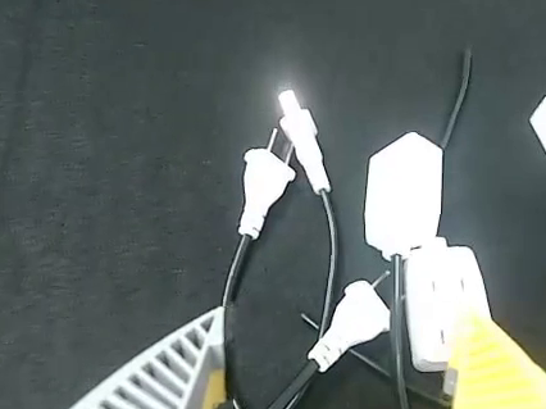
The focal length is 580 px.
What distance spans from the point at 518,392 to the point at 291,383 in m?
0.13

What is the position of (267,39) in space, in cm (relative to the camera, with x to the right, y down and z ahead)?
(-0.3, -8.9, 31.8)

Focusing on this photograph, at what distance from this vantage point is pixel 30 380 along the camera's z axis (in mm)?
219

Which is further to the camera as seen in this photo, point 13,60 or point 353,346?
point 13,60

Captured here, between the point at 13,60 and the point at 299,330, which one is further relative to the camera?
the point at 13,60

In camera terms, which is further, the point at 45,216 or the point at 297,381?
the point at 45,216

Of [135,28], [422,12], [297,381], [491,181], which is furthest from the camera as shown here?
[422,12]

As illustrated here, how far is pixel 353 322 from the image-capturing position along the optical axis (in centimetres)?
23.1

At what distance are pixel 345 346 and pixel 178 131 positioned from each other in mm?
130

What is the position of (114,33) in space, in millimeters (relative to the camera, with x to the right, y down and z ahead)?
(-83, -89, 309)

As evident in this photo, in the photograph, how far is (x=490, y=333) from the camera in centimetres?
11.0

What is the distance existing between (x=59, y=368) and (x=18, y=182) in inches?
3.49

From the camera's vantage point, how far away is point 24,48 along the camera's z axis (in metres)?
0.30

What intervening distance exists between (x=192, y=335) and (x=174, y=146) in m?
0.17

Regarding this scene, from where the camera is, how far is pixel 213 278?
246 mm

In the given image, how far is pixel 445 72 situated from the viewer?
1.047 feet

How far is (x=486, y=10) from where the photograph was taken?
1.131 feet

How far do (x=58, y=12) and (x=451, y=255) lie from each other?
0.23 metres

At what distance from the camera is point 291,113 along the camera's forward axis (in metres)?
0.28

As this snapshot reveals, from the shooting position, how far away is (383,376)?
23.4 cm

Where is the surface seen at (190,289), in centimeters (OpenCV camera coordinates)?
(-3.5, 3.6, 24.3)

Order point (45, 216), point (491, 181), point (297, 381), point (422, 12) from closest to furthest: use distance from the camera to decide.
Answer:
point (297, 381) → point (45, 216) → point (491, 181) → point (422, 12)

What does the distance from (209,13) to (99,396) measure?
0.872ft
